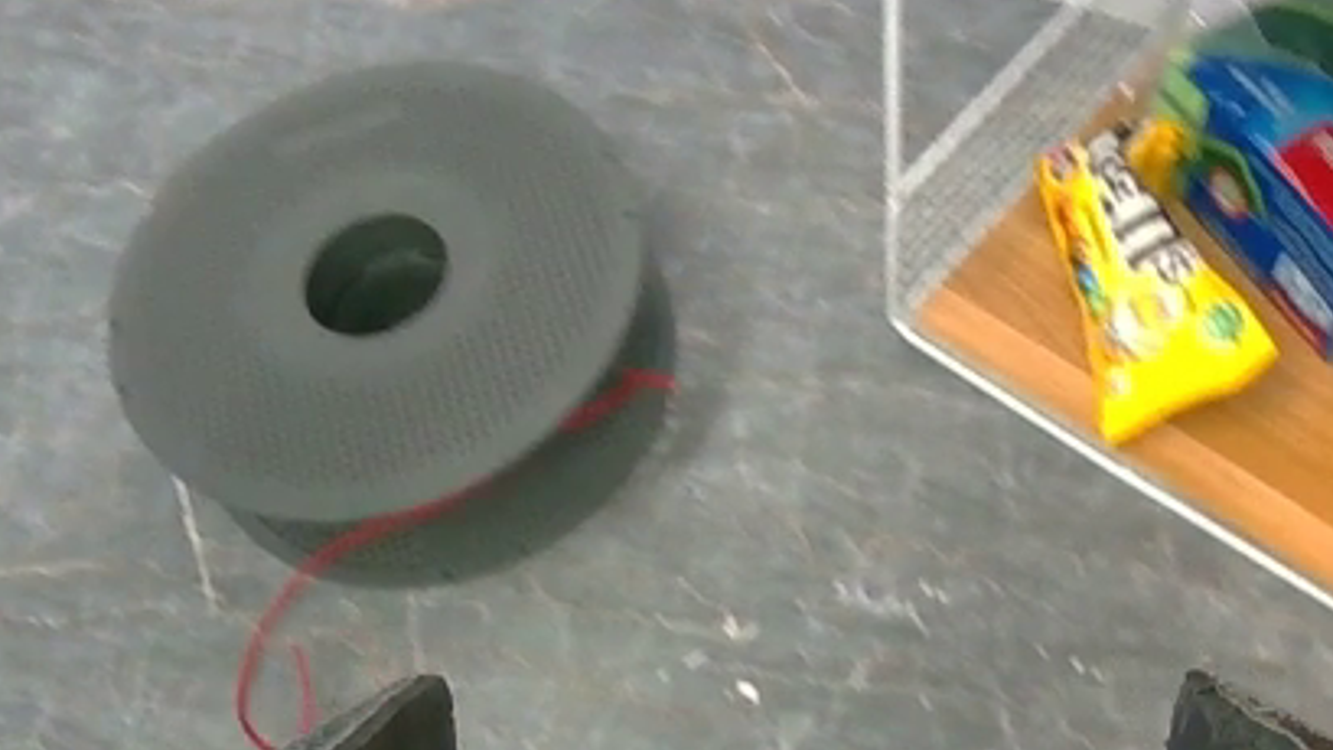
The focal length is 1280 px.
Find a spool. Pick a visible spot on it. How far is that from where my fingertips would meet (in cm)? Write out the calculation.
Where the fingertips would meet: at (806, 709), depth ~ 14.9 cm
Spool: at (369, 298), depth ~ 49.4 cm
Ahead = object depth - fingertip depth = 49.4 - 14.9 = 34.5 cm
Right of the fingertips ~ -17.5 cm
Down from the fingertips ~ -11.7 cm
Straight-line distance = sqrt(ahead**2 + right**2 + down**2) = sqrt(34.5**2 + (-17.5)**2 + (-11.7)**2) = 40.4 cm
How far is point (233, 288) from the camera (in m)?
0.465
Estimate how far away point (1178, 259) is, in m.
0.461
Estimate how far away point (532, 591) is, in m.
0.480
